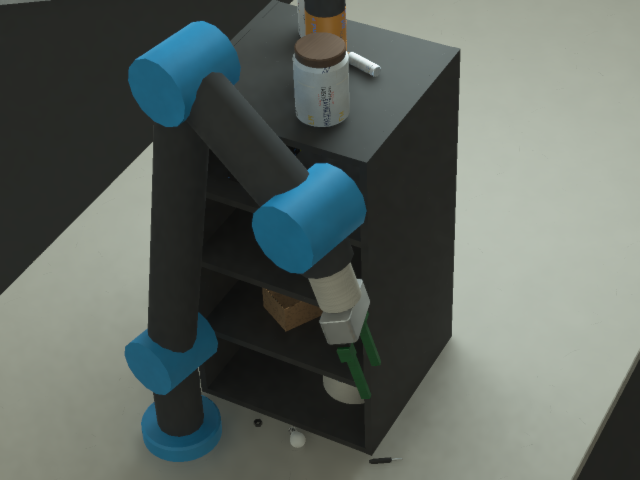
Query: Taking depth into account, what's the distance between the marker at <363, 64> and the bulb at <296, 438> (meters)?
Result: roughly 0.65 m
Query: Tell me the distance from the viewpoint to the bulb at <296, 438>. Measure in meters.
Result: roughly 2.53 m
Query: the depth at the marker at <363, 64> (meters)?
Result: roughly 2.29 m
